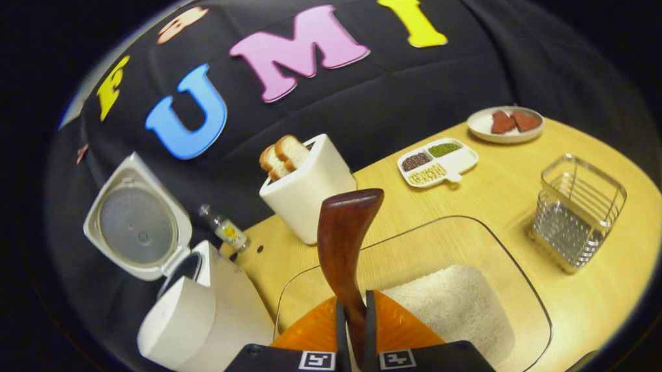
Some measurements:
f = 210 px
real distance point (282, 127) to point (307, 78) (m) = 0.187
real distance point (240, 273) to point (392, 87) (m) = 0.669
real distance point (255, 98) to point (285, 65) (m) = 0.146
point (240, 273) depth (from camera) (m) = 0.317
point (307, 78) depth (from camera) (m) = 0.543
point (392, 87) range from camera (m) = 0.557
